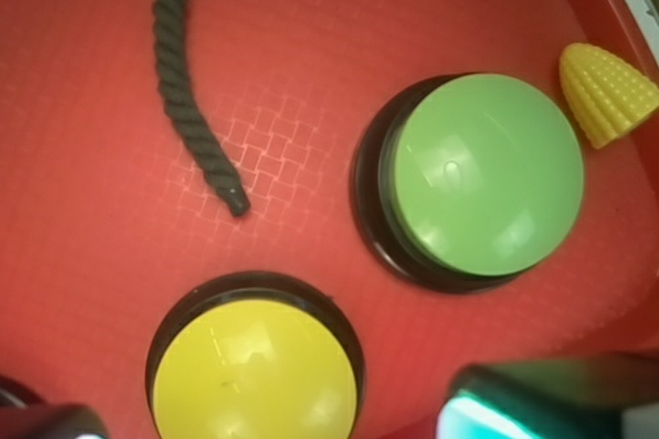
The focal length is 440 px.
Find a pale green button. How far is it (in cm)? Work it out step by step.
Position in the image: (485, 174)
Edges: (465, 272), (510, 78)
Size in pixels = √((510 − 465)² + (272 − 78)²) = 199 px
True size ≈ 6.9 cm
Distance = focal length × true size ÷ size in pixels = 440 × 6.9 ÷ 199 = 15.3 cm
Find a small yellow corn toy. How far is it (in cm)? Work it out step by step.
Position in the image: (612, 98)
Edges: (571, 107), (631, 66)
Size in pixels = √((631 − 571)² + (107 − 66)²) = 73 px
True size ≈ 2.8 cm
Distance = focal length × true size ÷ size in pixels = 440 × 2.8 ÷ 73 = 16.9 cm
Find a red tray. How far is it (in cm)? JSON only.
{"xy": [52, 218], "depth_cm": 17.5}
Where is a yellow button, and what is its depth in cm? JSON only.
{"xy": [255, 396], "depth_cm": 14.3}
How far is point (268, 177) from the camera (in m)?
0.177
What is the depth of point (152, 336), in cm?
17.8
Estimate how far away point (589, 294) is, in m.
0.184
